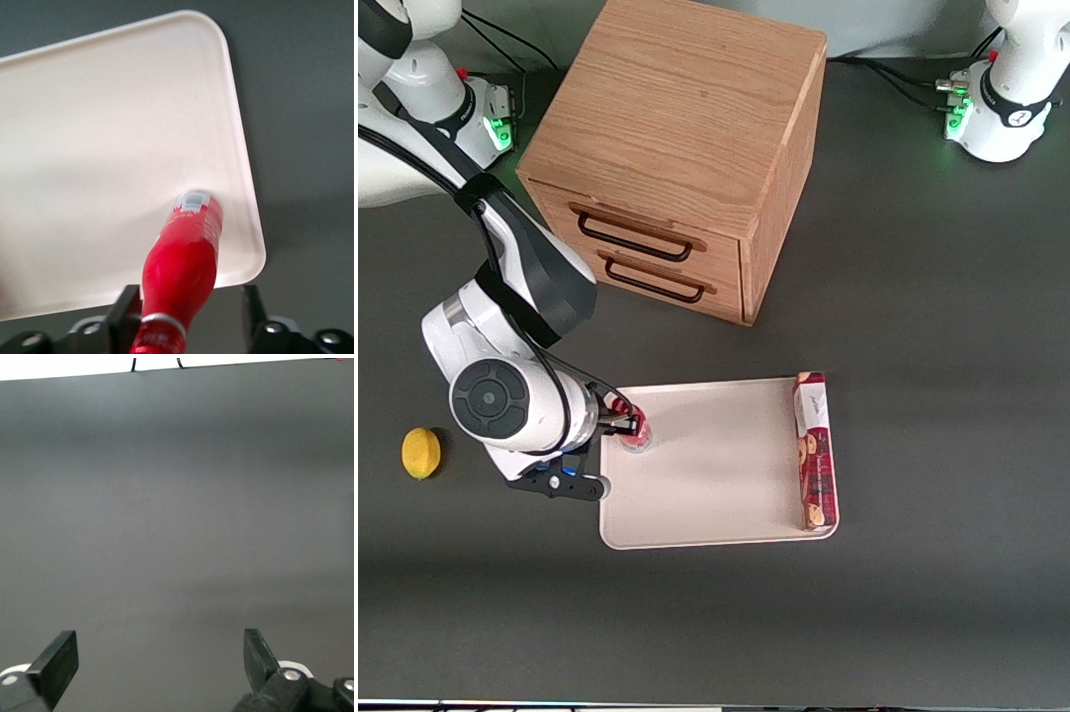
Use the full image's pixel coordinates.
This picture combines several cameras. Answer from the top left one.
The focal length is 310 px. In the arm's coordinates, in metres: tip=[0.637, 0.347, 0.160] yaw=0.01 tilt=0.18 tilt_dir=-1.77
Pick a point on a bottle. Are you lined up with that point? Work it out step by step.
Bottle: pixel (183, 270)
Going straight down, the gripper lands at: (189, 285)
Gap right in the picture ≈ -0.004 m
Gap up in the picture ≈ 0.004 m
Picture right, in the arm's axes = (cos(yaw), sin(yaw)) = (cos(0.01), sin(0.01)) = (1.000, 0.010)
Picture up, in the arm's axes = (-sin(yaw), cos(yaw)) = (-0.010, 1.000)
Move = gap right * picture right + gap up * picture up = -0.004 * (1.000, 0.010) + 0.004 * (-0.010, 1.000) = (-0.004, 0.004) m
Target = tip + move = (0.637, 0.347) + (-0.004, 0.004) = (0.633, 0.351) m
Length of the move = sqrt((-0.004)^2 + 0.004^2) = 0.006 m
Lined up (within 0.02 m)? 0.006 < 0.02, so yes
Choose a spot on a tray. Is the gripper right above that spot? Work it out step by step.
Tray: pixel (91, 137)
Going straight down, the gripper lands at: (189, 285)
Gap right in the picture ≈ -0.106 m
Gap up in the picture ≈ 0.062 m
Picture right, in the arm's axes = (cos(yaw), sin(yaw)) = (cos(0.01), sin(0.01)) = (1.000, 0.010)
Picture up, in the arm's axes = (-sin(yaw), cos(yaw)) = (-0.010, 1.000)
Move = gap right * picture right + gap up * picture up = -0.106 * (1.000, 0.010) + 0.062 * (-0.010, 1.000) = (-0.107, 0.061) m
Target = tip + move = (0.637, 0.347) + (-0.107, 0.061) = (0.530, 0.408) m
Length of the move = sqrt((-0.107)^2 + 0.061^2) = 0.123 m
Lined up (within 0.02 m)? 0.123 >= 0.02, so no
